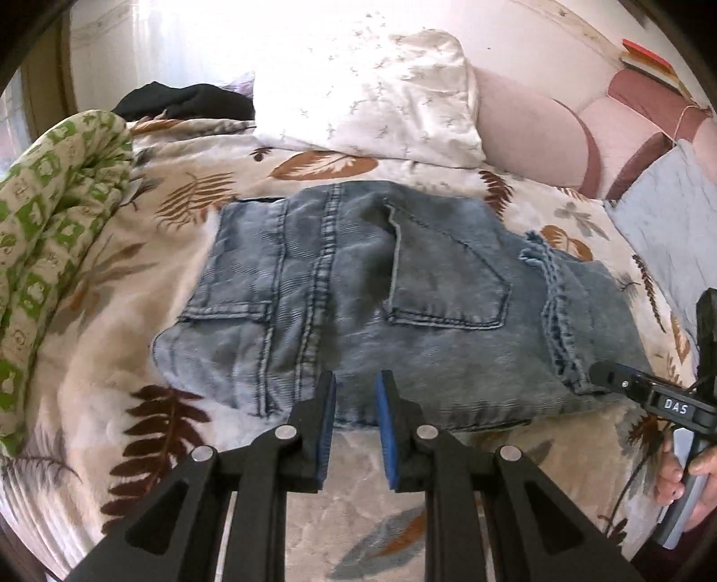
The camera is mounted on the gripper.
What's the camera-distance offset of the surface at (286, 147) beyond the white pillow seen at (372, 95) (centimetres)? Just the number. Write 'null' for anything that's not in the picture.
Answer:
5.9
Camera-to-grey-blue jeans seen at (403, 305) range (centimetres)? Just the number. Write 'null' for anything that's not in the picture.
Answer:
16.9
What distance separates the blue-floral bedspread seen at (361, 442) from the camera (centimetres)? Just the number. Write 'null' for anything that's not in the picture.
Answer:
null
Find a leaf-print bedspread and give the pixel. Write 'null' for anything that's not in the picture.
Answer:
(134, 286)
